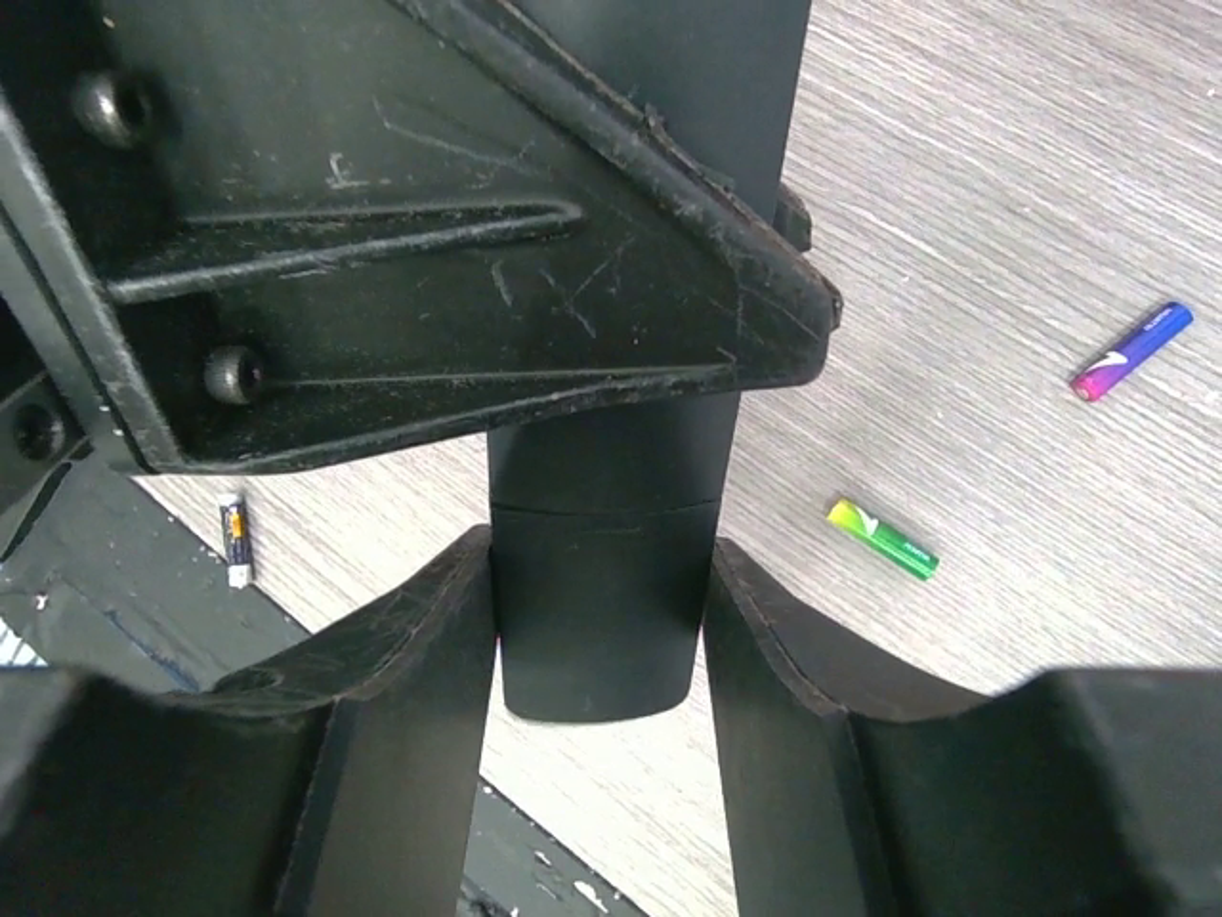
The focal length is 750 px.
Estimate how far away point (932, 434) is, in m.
0.282
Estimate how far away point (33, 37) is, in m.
0.065
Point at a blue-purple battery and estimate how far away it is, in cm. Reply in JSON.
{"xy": [1131, 352], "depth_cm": 25.9}
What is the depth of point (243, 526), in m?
0.341
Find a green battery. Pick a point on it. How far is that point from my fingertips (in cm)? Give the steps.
Where the fingertips would meet: at (599, 548), depth ≈ 14.9 cm
Green battery: at (846, 514), depth ≈ 27.9 cm
Ahead = object depth - fingertip depth = 27.9 - 14.9 = 13.0 cm
Right of the fingertips ≈ 9.0 cm
Down from the fingertips ≈ 0.3 cm
Straight-line distance = sqrt(ahead^2 + right^2 + down^2) = sqrt(13.0^2 + 9.0^2 + 0.3^2) = 15.8 cm
